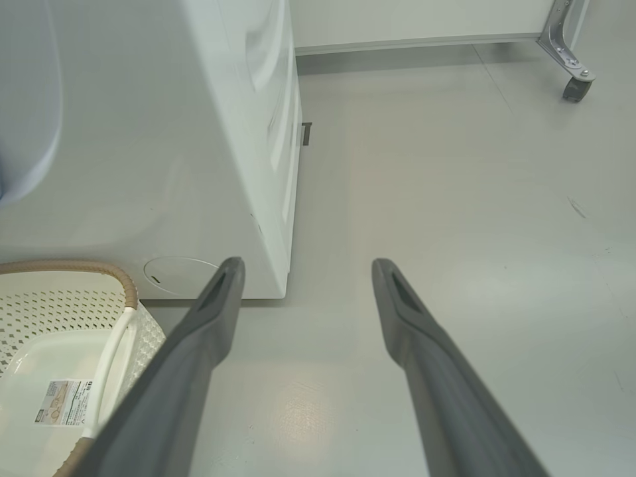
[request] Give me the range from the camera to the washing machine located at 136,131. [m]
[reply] roughly 0.206 meters
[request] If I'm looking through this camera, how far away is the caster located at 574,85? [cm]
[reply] roughly 65.3 centimeters
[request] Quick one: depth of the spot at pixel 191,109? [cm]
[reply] roughly 19.5 centimeters
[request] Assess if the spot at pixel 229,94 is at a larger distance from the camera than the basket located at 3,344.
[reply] no
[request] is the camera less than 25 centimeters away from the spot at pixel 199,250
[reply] no
